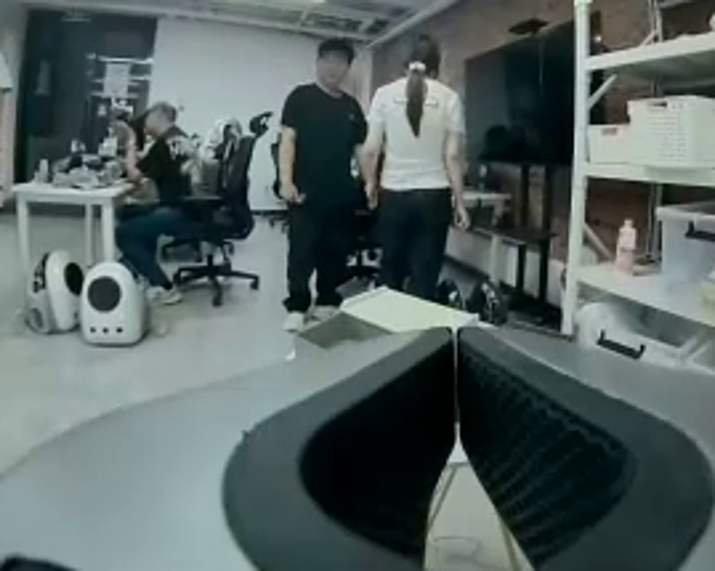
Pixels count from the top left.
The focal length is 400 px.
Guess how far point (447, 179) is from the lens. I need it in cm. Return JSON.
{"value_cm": 182.2}
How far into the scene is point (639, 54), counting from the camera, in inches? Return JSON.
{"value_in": 38.4}
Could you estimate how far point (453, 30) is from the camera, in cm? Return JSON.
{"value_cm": 315.8}
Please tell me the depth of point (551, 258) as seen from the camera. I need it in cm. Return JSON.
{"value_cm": 242.3}
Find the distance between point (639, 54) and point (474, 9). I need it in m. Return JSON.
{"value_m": 2.433}
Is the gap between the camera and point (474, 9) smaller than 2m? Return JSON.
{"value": false}
